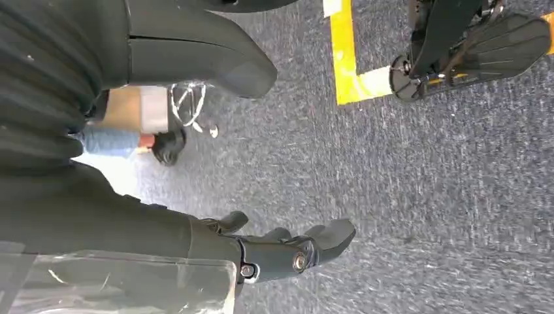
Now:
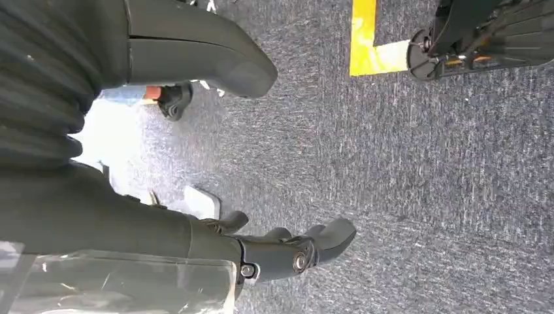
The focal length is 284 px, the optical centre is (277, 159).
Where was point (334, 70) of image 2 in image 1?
[321, 101]
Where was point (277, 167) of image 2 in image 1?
[276, 201]
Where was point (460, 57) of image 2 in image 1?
[439, 76]
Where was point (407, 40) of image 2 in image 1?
[388, 66]
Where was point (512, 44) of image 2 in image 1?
[485, 59]
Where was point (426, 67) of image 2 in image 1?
[409, 88]
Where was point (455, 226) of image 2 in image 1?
[464, 242]
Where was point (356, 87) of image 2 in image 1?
[345, 114]
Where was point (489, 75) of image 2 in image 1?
[470, 90]
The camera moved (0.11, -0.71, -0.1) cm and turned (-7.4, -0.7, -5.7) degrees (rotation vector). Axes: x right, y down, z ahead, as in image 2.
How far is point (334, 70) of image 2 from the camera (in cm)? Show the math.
Match in image 1: (321, 101)
Lens distortion: small
Corrected for the turn = (321, 101) rotated by (7.4, 0.7, 5.7) degrees = (334, 67)
Parallax in y = 67 − 70 = -3 px, too small to triangulate
Depth ≈ 71.4 cm
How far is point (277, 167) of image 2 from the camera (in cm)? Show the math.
Match in image 1: (276, 201)
Lens distortion: small
Corrected for the turn = (276, 201) rotated by (7.4, 0.7, 5.7) degrees = (277, 164)
Parallax in y = 164 − 167 = -3 px, too small to triangulate
Depth ≈ 88.9 cm
